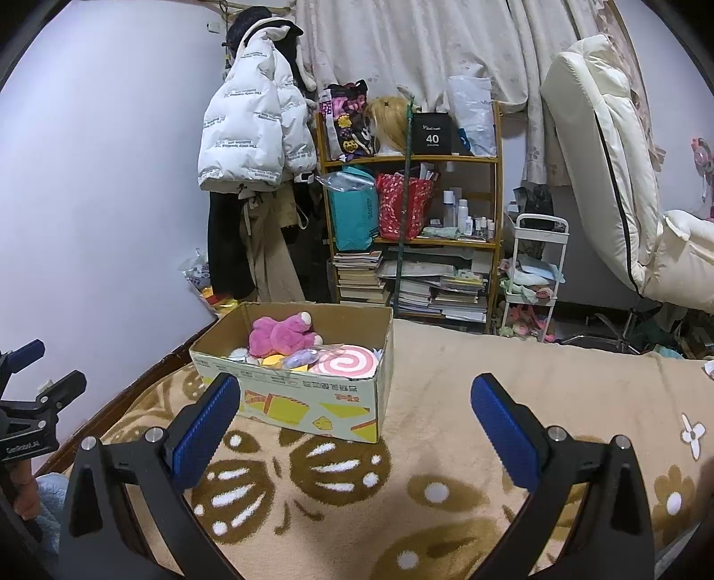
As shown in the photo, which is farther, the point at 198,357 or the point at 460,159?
the point at 460,159

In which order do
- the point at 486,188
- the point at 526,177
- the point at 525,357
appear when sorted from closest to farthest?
the point at 525,357 → the point at 526,177 → the point at 486,188

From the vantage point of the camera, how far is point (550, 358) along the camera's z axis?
38.5 centimetres

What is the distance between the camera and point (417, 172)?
922 mm

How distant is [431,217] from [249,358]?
0.99 metres

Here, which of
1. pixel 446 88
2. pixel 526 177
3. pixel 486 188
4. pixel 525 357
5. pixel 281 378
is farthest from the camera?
pixel 486 188

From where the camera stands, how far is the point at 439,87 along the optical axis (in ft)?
2.68

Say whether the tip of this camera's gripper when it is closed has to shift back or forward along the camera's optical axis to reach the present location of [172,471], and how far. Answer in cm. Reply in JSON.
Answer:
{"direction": "back", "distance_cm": 7.8}

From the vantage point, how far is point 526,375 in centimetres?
36.1

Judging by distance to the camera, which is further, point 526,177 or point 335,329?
point 526,177

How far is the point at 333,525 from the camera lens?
0.678 ft

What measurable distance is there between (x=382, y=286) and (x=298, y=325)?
0.80 metres

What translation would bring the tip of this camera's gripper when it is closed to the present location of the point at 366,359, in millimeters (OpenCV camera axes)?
(11, 32, 164)

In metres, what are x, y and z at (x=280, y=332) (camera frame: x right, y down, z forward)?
(-0.109, 0.052, 0.386)

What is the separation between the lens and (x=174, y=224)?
1.01 metres

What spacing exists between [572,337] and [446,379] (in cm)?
91.8

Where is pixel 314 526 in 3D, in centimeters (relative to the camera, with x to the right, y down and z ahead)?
(-4.2, 23.5, 20.6)

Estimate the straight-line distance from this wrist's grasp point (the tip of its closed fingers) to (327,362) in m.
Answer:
0.17

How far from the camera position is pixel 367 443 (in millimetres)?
298

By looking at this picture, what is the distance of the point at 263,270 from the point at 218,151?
57.2cm

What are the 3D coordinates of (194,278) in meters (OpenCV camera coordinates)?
(-0.688, -0.074, 1.034)

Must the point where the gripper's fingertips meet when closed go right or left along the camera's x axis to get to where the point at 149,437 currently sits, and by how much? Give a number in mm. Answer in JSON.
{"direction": "left", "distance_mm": 63}

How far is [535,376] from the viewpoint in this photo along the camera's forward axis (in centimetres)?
35.4

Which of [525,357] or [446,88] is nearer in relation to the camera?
[525,357]

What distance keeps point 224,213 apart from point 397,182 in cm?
67.2

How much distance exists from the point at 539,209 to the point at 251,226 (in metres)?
1.05

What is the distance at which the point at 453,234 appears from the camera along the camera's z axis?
1.00 m
